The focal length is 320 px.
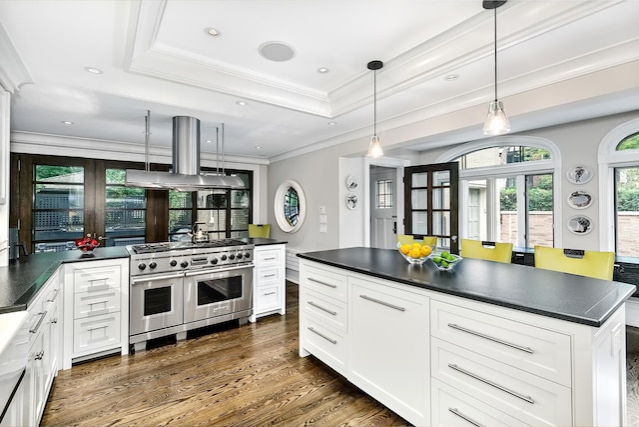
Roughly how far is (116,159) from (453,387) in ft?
18.1

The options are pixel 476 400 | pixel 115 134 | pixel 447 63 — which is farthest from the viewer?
pixel 115 134

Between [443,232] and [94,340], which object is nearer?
[94,340]

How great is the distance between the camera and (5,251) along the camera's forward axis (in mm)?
2299

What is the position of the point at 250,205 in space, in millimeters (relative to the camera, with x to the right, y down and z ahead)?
(-1426, -164, 6473)

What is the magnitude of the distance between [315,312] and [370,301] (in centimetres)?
72

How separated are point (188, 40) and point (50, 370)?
101 inches

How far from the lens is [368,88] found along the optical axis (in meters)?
3.03

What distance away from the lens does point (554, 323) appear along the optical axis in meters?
1.29

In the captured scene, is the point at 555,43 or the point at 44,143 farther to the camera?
the point at 44,143

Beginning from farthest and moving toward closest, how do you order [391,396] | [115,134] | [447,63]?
[115,134]
[447,63]
[391,396]

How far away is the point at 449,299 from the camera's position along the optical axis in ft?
5.43

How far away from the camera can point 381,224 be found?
238 inches

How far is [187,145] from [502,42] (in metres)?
3.13

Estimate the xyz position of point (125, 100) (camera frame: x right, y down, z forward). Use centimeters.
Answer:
(-183, -106, 297)

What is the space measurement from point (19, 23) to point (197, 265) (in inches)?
90.1

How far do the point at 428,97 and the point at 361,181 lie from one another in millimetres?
1947

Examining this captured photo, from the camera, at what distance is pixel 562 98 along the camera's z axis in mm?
2412

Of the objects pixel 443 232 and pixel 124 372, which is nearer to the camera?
pixel 124 372

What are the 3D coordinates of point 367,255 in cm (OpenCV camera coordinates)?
(43, 37, 278)

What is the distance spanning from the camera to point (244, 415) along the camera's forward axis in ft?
6.73

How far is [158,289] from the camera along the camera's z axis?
3123mm

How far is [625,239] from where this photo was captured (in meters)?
3.71
